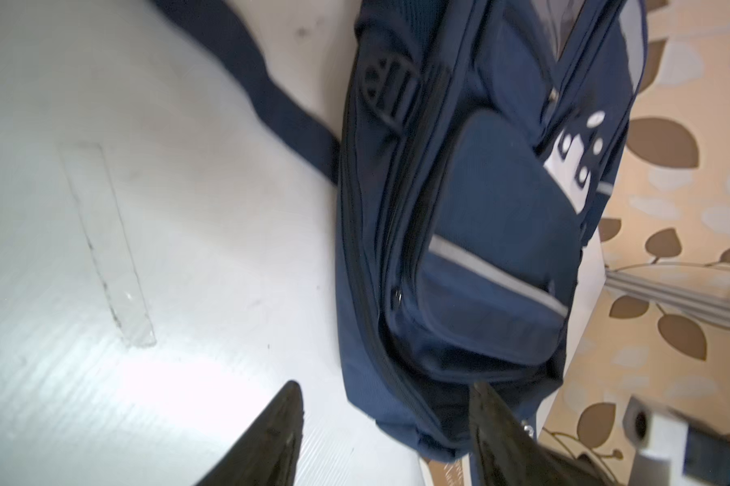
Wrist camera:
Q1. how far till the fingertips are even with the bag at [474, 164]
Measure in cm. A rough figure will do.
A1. 13 cm

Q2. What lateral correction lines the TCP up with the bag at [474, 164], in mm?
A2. right 60 mm

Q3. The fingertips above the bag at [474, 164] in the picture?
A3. no

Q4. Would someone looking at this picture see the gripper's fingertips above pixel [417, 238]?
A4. no

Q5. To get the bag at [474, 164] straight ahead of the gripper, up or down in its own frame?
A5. up

